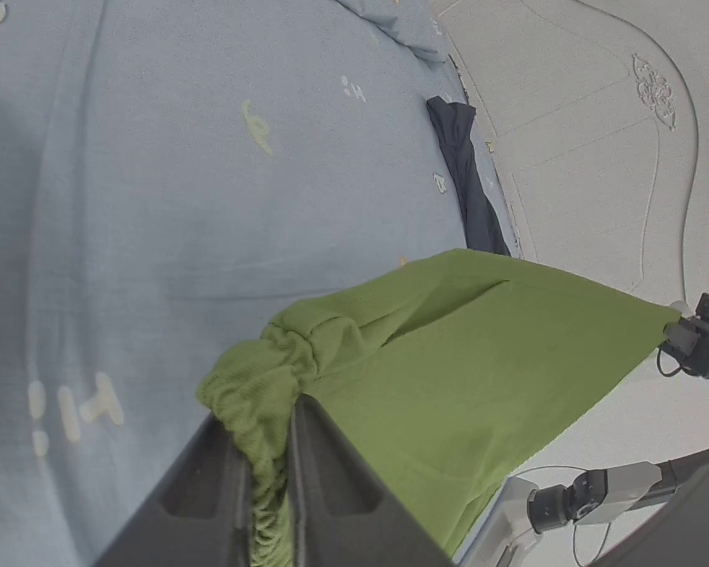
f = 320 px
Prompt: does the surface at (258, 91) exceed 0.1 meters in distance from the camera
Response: Yep.

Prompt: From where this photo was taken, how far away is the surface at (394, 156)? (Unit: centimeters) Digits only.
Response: 41.1

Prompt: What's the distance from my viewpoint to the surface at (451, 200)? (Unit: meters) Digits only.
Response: 0.554

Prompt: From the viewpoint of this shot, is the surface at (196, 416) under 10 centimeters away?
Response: Nope.

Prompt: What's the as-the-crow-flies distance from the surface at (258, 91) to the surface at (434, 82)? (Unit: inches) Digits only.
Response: 25.2

